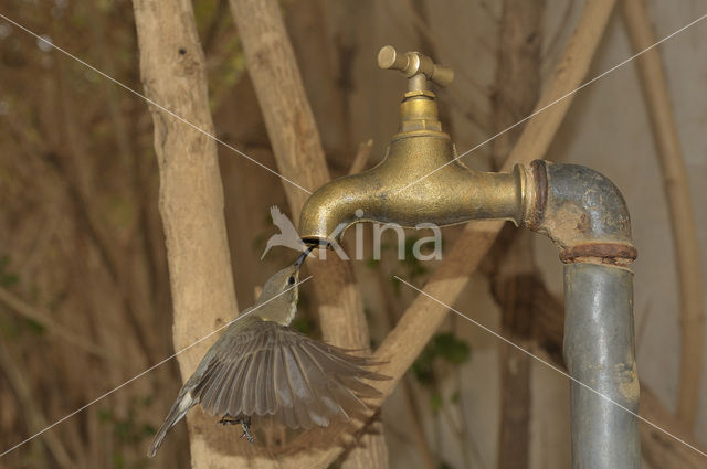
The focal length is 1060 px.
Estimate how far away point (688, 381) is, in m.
0.543
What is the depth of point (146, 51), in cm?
48.5
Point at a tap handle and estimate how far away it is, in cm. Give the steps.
Pixel: (414, 65)
Edges: (378, 53), (453, 77)
Span in the image = sqrt((453 - 378)^2 + (77 - 53)^2) = 79 px
True span: about 3.0 cm
Depth = focal length * true span / span in the image = 1060 * 3.0 / 79 = 40.3 cm
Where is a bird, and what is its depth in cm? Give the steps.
Pixel: (275, 370)
Edges: (180, 390), (379, 363)
Span in the image = sqrt((379 - 180)^2 + (390 - 363)^2) = 201 px
True span: about 7.6 cm
Depth = focal length * true span / span in the image = 1060 * 7.6 / 201 = 40.1 cm
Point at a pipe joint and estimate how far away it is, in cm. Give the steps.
Pixel: (579, 213)
Edges: (527, 168), (632, 260)
Span in the image = sqrt((632 - 527)^2 + (260 - 168)^2) = 140 px
True span: about 5.2 cm
Depth = focal length * true span / span in the image = 1060 * 5.2 / 140 = 39.4 cm
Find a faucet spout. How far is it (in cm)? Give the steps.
Pixel: (412, 192)
Edges: (304, 205), (523, 177)
Span in the image = sqrt((523 - 304)^2 + (205 - 177)^2) = 221 px
True span: about 8.4 cm
Depth = focal length * true span / span in the image = 1060 * 8.4 / 221 = 40.3 cm
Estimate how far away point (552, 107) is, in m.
0.523
